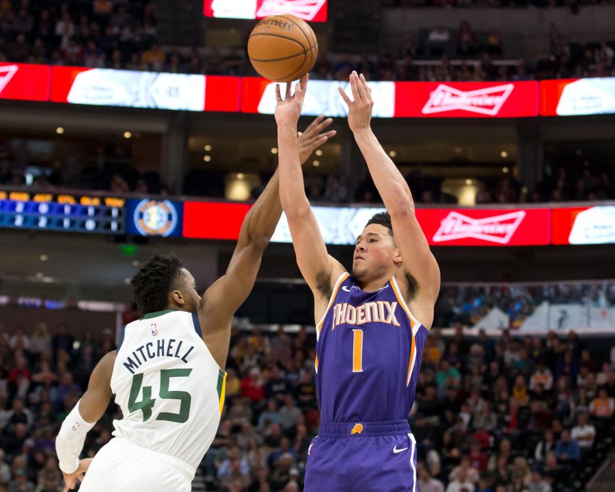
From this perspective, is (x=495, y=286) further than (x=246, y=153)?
No

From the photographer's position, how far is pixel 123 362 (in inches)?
192

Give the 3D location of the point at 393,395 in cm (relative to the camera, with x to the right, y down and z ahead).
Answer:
(41, 71, 459)

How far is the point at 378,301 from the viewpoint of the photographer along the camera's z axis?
15.7ft

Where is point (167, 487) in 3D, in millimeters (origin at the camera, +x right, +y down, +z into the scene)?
(-664, 1146, 4610)

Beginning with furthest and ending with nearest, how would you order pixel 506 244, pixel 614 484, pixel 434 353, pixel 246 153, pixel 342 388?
pixel 246 153 → pixel 506 244 → pixel 434 353 → pixel 614 484 → pixel 342 388

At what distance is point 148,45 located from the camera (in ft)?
94.7

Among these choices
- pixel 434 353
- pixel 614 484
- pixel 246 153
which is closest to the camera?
pixel 614 484

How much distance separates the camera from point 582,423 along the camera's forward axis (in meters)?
16.9

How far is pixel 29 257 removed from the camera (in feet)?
96.7

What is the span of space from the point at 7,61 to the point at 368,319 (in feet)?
79.2

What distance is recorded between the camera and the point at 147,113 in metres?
28.1

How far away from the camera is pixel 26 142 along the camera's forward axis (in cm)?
3079

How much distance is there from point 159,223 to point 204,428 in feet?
70.7

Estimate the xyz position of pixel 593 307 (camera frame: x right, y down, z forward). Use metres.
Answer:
(6.33, 1.36, 21.52)

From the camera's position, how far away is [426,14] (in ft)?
102

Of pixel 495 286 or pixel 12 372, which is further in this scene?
pixel 495 286

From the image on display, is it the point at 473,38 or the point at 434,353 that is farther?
the point at 473,38

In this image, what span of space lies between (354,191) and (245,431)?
12256mm

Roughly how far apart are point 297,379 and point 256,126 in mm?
11521

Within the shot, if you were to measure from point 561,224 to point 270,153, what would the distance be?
10.6 meters

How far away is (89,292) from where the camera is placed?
77.2ft

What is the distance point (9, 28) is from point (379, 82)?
36.2 feet
